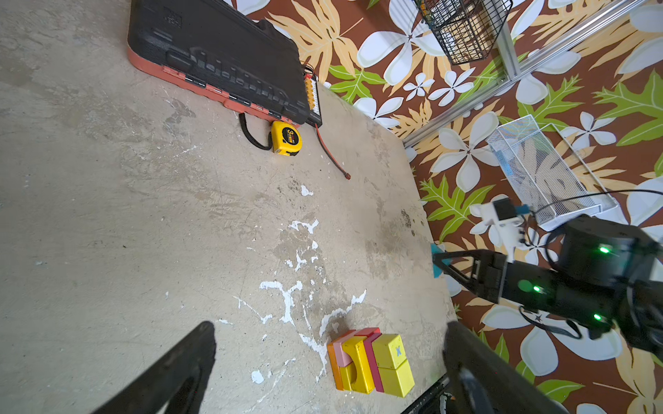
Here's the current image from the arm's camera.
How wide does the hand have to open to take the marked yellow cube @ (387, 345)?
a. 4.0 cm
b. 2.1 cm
a
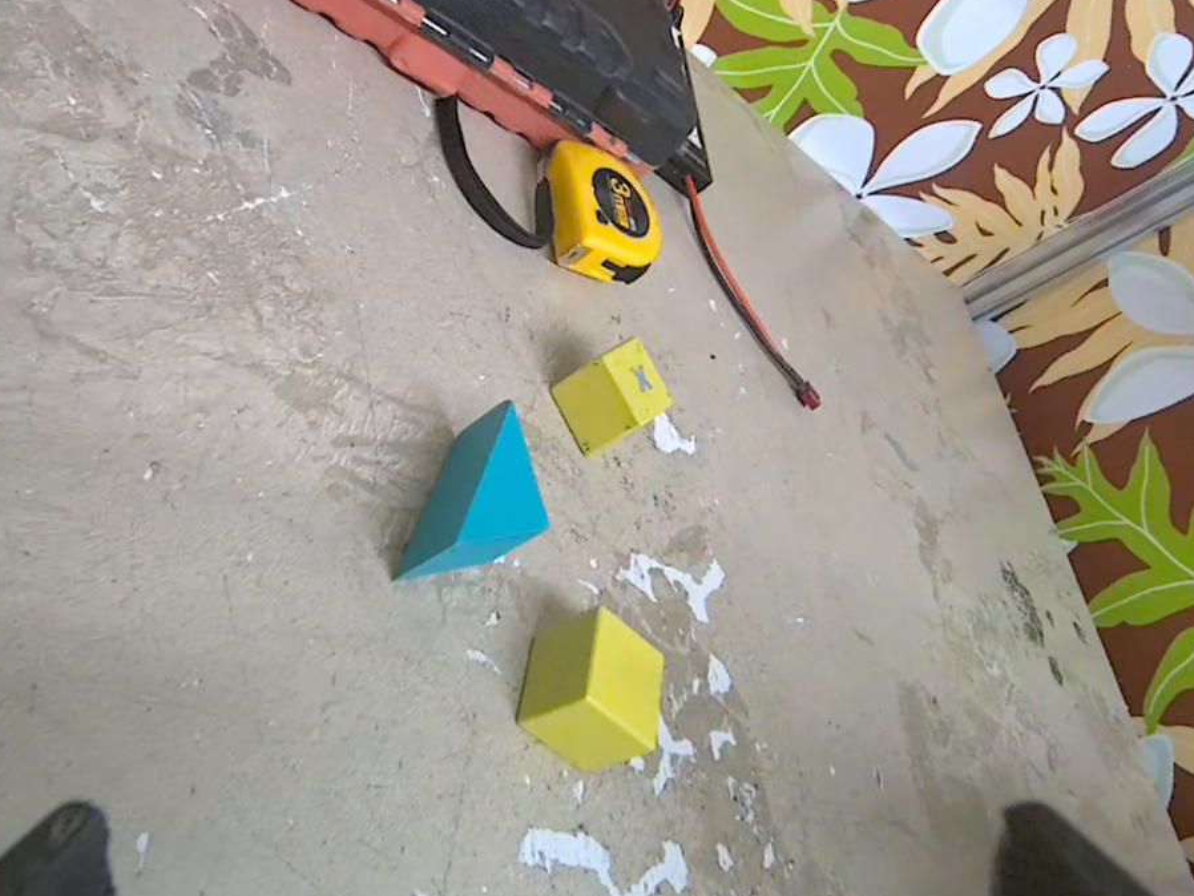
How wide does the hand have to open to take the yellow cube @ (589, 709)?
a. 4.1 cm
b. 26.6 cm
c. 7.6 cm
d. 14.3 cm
a
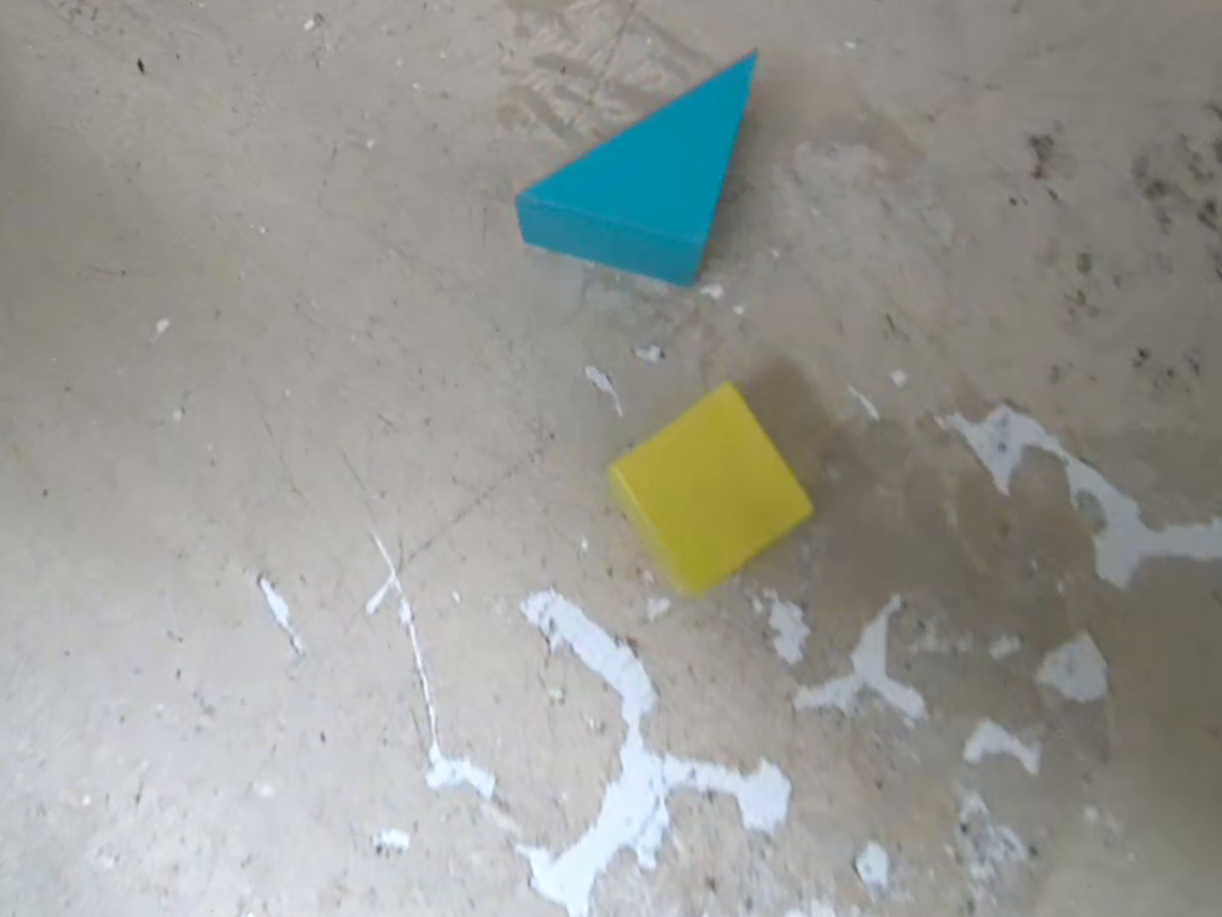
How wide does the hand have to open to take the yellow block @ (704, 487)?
3.1 cm
